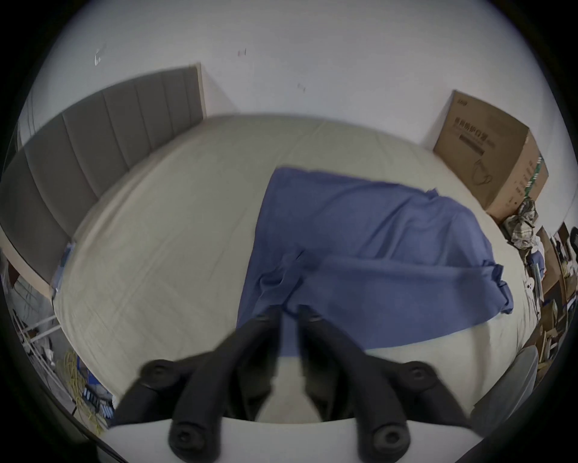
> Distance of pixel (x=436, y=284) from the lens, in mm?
211
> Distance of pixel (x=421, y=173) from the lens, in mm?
476
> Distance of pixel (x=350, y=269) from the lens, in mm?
227
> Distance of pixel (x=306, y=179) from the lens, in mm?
354
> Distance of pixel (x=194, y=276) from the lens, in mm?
206
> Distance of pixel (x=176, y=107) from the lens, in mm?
547
